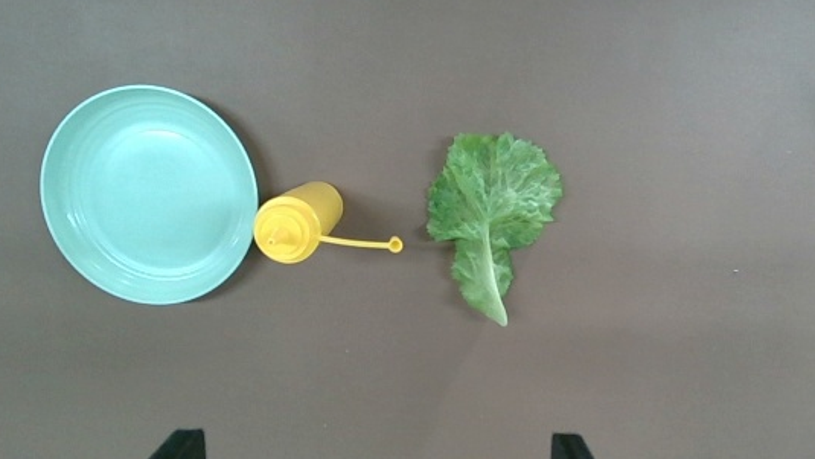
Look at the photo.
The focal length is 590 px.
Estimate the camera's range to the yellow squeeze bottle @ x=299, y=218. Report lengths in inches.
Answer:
16.0
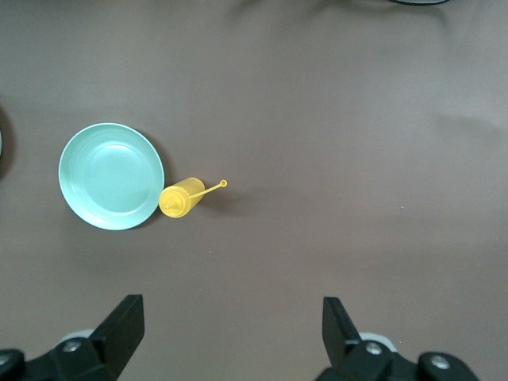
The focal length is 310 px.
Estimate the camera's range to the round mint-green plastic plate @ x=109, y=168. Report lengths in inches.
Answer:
22.9
